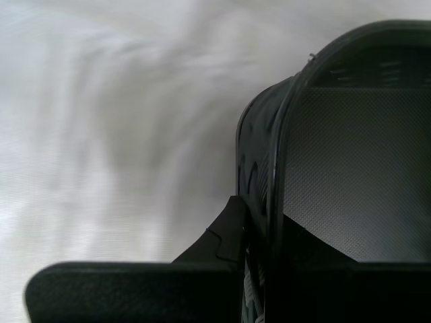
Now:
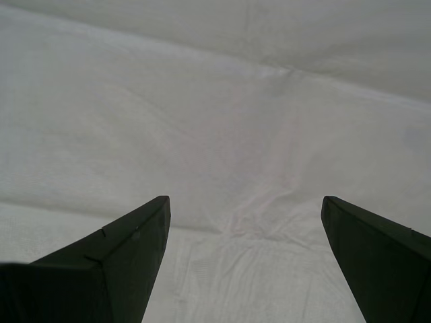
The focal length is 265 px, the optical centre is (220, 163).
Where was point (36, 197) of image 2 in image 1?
out of view
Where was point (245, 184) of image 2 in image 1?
out of view
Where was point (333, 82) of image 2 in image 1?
out of view
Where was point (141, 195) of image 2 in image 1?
out of view
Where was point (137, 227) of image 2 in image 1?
on the gripper
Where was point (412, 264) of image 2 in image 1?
on the gripper
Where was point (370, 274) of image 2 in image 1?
on the gripper
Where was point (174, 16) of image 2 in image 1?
out of view
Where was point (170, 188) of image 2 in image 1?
out of view
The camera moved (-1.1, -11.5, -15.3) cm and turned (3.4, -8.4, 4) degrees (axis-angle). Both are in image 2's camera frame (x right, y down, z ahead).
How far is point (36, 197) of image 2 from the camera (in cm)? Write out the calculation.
Same point in image 1: out of view, so can't triangulate
Depth by eye ≈ 25.4 cm
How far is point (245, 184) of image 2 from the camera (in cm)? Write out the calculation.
Same point in image 1: out of view, so can't triangulate
Depth by eye ≈ 27.5 cm
